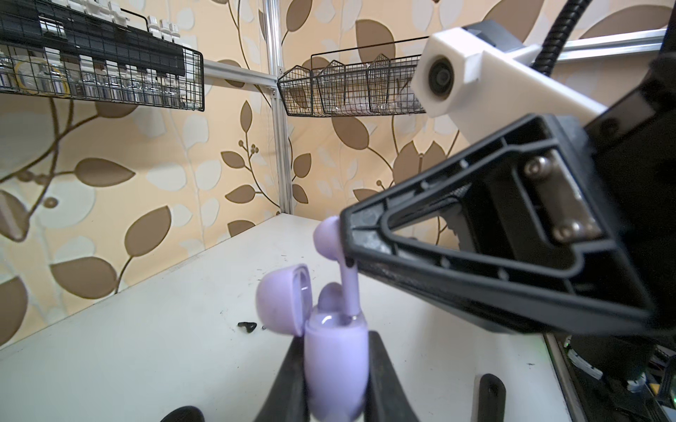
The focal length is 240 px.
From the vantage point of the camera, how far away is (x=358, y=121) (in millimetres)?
699

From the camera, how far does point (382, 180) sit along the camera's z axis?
2.336ft

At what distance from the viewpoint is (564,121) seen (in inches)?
3.38

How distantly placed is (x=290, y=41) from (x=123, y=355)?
80.3 centimetres

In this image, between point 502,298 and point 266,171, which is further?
point 266,171

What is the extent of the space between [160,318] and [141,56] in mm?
383

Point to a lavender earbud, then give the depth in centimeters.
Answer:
[346,288], 7.8 centimeters

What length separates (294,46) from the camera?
0.727 meters

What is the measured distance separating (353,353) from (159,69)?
46.7 centimetres

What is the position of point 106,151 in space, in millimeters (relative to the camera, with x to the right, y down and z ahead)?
(-432, -104, 441)

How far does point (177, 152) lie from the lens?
549mm

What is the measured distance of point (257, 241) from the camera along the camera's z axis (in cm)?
64.9

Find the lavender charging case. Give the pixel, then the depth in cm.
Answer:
(337, 365), 6.5 cm

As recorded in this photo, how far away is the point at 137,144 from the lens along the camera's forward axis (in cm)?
48.1

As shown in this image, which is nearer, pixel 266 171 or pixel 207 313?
pixel 207 313

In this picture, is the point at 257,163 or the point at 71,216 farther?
the point at 257,163

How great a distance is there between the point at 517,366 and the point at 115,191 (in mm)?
727

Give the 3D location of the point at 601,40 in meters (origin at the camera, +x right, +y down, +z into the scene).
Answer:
(0.469, -0.284, 0.419)

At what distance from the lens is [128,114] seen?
1.513ft
